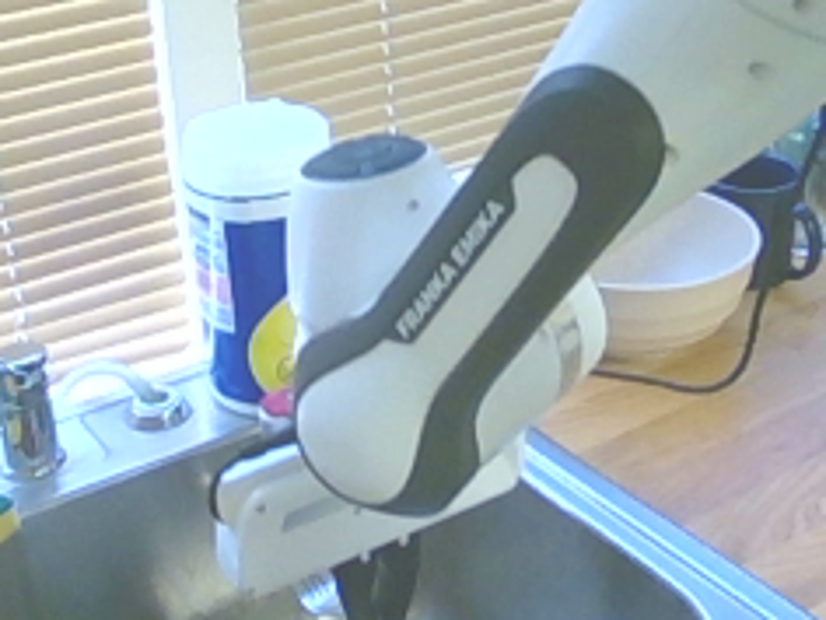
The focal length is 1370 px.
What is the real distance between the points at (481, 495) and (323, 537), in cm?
11.2
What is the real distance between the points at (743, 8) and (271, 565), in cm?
43.9
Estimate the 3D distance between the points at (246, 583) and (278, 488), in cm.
6.1
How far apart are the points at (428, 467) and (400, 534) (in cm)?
23.6
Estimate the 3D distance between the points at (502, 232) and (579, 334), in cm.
15.1
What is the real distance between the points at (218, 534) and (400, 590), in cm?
13.9
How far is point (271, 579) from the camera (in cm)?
78.7
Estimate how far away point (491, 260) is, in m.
0.557
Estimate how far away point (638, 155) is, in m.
0.517
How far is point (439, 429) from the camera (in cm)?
59.7
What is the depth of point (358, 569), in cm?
83.1
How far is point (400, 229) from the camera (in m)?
0.702
